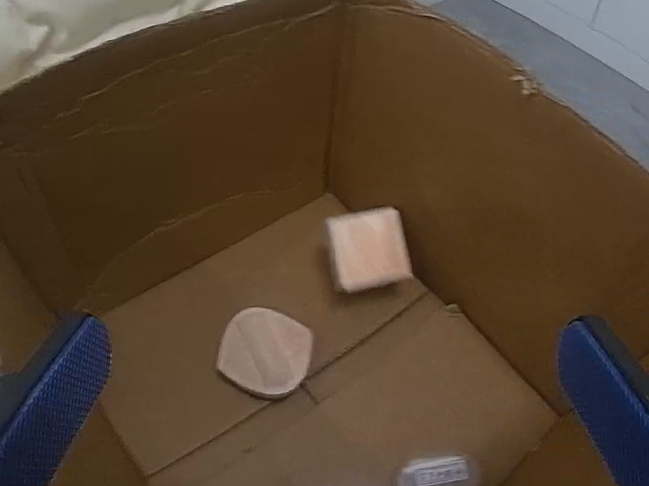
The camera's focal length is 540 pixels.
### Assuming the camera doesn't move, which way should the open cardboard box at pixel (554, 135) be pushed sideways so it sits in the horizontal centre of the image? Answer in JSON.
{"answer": "left"}

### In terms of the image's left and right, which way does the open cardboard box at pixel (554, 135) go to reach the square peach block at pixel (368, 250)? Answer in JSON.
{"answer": "left"}

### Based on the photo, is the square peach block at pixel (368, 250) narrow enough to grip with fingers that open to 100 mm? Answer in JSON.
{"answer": true}

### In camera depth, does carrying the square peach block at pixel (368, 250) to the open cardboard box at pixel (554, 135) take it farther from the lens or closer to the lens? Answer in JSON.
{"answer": "closer"}

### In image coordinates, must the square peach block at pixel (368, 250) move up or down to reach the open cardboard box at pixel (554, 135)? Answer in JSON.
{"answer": "up"}

